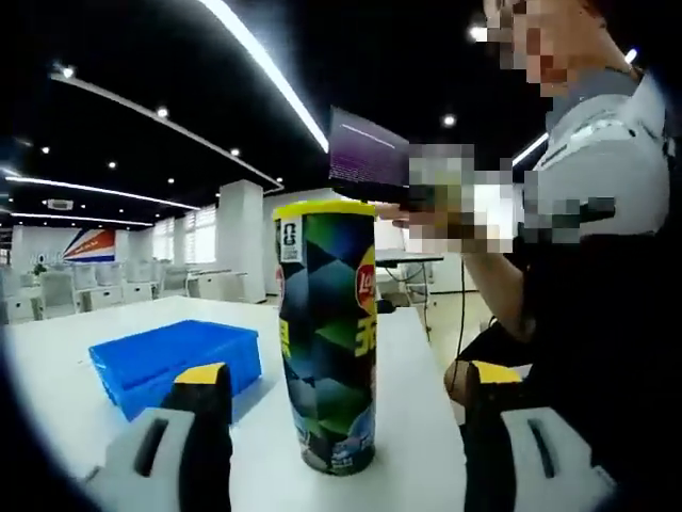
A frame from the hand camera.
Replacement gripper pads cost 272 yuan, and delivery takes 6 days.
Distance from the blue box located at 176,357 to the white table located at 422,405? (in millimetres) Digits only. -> 383
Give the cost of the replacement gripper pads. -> The replacement gripper pads cost 272 yuan.
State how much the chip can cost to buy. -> I can't tell from the photo what the chip can cost.
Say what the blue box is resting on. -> The blue box is on the white table.
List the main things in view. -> Chip can, blue box, white table, person, screen, chairs, gripper jaws
